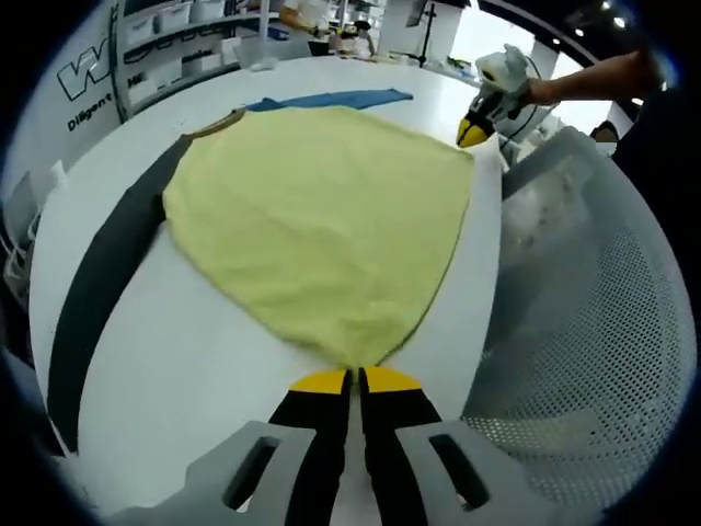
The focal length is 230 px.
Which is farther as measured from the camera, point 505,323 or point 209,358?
point 505,323

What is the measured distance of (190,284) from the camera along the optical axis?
14.7cm

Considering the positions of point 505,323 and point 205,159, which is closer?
point 505,323

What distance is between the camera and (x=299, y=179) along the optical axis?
0.736 ft

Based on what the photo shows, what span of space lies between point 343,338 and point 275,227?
10.6cm

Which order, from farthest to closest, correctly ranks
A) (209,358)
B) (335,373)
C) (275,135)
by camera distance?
(275,135) > (209,358) > (335,373)

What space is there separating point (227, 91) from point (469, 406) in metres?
0.84

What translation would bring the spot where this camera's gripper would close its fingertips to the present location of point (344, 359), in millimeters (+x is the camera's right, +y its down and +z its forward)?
(-4, 8, 6)

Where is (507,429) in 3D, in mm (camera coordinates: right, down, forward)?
(96, 105, 93)

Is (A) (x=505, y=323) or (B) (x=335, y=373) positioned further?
(A) (x=505, y=323)

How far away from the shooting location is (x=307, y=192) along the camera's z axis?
21.3cm

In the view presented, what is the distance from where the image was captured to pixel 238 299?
146 mm

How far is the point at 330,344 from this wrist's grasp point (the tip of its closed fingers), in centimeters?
1.6

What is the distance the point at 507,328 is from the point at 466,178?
20.9cm

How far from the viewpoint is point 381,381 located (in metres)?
0.09

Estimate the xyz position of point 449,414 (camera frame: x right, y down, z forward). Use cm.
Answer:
(6.1, 9.9, 11.7)

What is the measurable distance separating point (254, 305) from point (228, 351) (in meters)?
0.04

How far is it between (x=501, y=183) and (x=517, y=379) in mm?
292

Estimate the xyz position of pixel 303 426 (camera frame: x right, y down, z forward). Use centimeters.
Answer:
(-1.6, 5.4, 6.0)

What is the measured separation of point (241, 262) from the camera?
16.1 cm

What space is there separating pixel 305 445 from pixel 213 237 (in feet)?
0.58

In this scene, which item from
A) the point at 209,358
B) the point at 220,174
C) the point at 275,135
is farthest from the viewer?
the point at 275,135

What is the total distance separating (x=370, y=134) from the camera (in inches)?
12.15

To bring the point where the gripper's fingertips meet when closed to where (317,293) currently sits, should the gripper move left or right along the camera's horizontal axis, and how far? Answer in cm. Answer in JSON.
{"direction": "left", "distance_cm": 2.2}

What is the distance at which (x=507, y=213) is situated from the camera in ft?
0.88

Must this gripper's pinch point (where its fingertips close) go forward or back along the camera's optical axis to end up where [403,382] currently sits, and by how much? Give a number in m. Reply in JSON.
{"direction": "back", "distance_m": 0.038}

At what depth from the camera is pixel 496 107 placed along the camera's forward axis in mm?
249
